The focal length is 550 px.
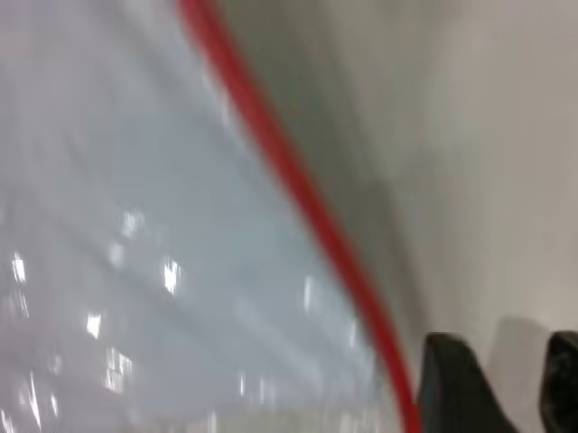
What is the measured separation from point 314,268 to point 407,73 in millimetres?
70

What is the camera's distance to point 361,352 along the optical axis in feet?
0.589

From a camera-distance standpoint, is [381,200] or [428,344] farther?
[381,200]

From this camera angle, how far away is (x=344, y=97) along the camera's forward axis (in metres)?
0.184

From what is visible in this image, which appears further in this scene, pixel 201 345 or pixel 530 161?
pixel 201 345

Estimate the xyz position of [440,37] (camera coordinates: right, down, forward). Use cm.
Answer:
(4.7, -5.6, 16.8)

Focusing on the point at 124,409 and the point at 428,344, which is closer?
the point at 428,344

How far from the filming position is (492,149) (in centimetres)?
16.1

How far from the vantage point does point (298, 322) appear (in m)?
0.191

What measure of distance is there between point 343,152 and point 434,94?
0.034 m

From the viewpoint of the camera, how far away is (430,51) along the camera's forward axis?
0.557 feet

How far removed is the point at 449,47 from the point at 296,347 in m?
0.110

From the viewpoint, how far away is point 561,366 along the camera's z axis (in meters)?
0.118

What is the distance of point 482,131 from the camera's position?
0.163 meters

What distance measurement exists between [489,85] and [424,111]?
0.020m

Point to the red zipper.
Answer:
(298, 190)

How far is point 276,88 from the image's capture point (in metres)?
0.198

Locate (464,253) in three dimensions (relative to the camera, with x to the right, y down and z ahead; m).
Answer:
(0.054, 0.010, 0.166)
